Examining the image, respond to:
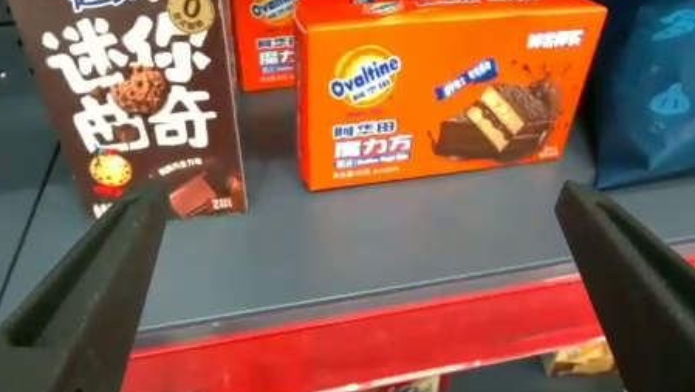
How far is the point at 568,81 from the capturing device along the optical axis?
30.5cm

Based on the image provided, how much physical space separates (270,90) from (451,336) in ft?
0.861

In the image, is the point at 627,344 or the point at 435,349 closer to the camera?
the point at 627,344

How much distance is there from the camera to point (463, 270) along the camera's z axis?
0.852ft

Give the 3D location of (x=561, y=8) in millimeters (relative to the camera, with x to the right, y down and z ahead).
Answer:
(115, -102, 279)

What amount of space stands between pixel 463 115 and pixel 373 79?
64 millimetres

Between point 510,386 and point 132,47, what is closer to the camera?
point 132,47

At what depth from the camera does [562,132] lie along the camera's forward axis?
32.8cm

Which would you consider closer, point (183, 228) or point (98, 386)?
point (98, 386)

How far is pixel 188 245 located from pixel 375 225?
0.341 feet

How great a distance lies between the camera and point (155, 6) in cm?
21.7

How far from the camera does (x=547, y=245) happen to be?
0.905ft

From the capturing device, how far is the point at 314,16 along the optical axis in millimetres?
259

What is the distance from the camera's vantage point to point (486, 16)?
10.64 inches

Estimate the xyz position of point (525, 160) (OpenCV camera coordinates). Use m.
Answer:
(0.116, -0.023, 0.335)

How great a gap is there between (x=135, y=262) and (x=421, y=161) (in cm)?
23.4

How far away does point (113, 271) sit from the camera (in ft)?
0.293
